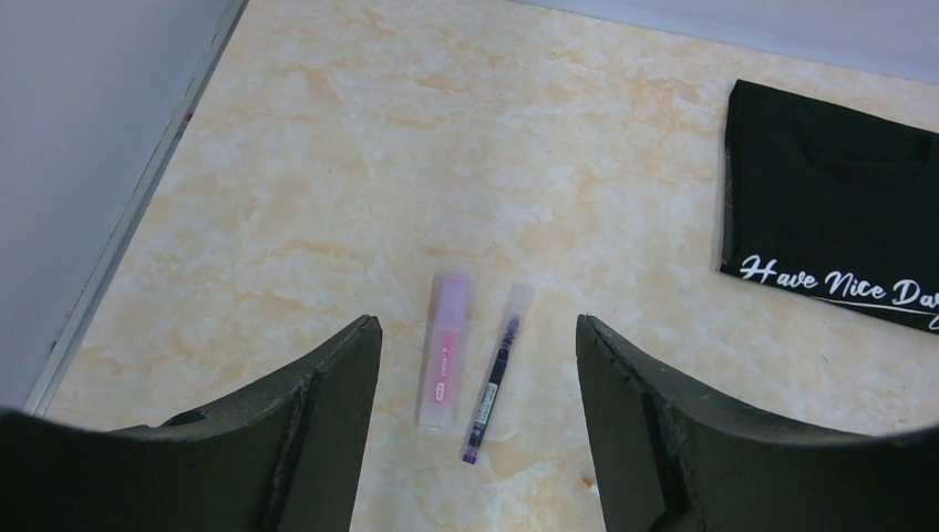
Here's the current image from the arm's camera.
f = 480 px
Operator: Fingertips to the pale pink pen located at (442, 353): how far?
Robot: The distance from the fingertips to the pale pink pen located at (442, 353) is 0.212 m.
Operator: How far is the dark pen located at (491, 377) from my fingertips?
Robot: The straight-line distance between the gripper tips and the dark pen located at (491, 377) is 0.222 m.
